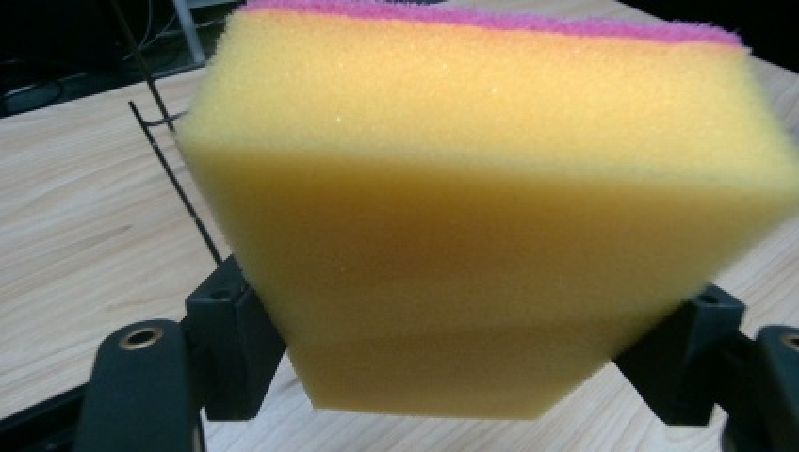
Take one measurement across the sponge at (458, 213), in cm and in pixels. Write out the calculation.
True size ≈ 5.8 cm
Edge pixels: (203, 194), (761, 236)
Size in pixels = √((761 - 203)² + (236 - 194)²) = 560 px
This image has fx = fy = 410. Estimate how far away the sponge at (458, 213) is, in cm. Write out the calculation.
Distance from the camera = focal length · true size / size in pixels = 410 · 5.8 / 560 = 4.2 cm
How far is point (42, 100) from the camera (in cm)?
142.7
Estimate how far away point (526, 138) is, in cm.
3.8
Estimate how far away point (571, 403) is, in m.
0.206
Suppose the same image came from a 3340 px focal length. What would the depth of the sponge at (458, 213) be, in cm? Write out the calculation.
Distance from the camera = focal length · true size / size in pixels = 3340 · 5.8 / 560 = 34.6 cm
